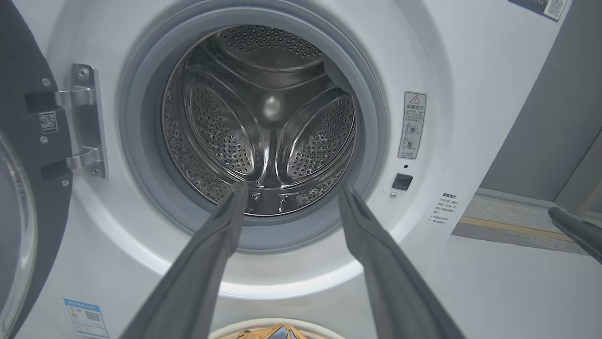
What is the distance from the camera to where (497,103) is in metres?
0.256

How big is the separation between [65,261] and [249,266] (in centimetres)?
29.5

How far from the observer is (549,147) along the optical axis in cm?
125.3

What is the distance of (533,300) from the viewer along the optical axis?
2.715 ft

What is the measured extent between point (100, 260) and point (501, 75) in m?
0.592

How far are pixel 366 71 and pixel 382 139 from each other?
0.084 m

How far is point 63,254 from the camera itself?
0.347 meters

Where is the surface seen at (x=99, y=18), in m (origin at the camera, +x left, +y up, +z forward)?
(0.201, 0.146, 0.220)

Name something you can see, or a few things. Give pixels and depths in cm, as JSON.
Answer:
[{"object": "grey seal", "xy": [141, 155], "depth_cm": 29.3}, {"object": "hinge", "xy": [85, 123], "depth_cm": 26.2}]

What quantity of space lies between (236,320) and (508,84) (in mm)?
527

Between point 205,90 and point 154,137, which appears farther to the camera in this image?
point 205,90

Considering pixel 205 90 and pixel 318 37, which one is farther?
pixel 205 90

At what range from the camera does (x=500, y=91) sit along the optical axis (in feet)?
0.824

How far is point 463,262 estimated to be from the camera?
0.954m

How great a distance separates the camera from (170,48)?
23.6cm

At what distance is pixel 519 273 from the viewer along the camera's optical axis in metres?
0.948

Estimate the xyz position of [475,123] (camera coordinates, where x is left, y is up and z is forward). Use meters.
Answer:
(-0.206, 0.048, 0.266)

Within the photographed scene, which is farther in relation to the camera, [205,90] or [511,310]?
[511,310]
